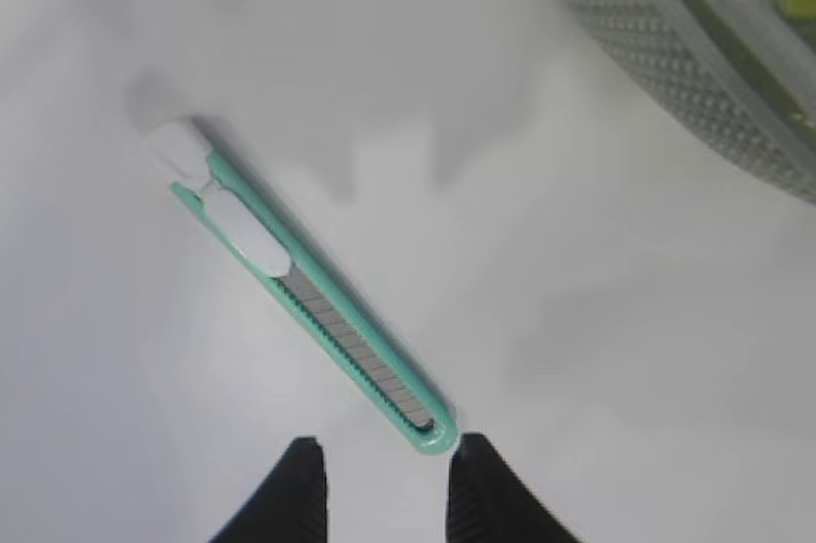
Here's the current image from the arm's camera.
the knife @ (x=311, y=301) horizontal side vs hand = left
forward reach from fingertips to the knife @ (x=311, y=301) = 0.080 m
